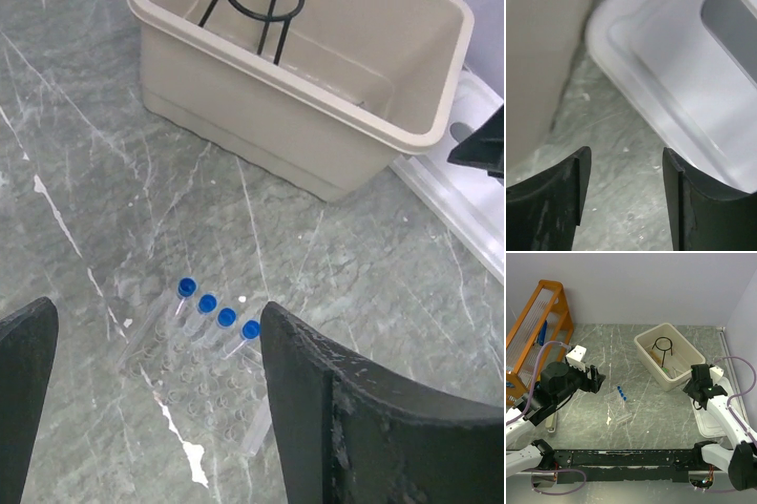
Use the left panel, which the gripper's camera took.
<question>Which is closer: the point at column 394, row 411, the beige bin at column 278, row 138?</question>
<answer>The point at column 394, row 411</answer>
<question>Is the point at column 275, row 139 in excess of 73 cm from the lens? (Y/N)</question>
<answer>N</answer>
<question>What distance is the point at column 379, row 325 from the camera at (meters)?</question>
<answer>Around 0.478 m</answer>
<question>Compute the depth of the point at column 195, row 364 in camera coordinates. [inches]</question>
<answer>Around 15.9 in</answer>
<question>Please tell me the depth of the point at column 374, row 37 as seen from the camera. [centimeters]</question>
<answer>Around 53.2 cm</answer>
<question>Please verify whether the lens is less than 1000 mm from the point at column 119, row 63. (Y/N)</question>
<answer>Y</answer>
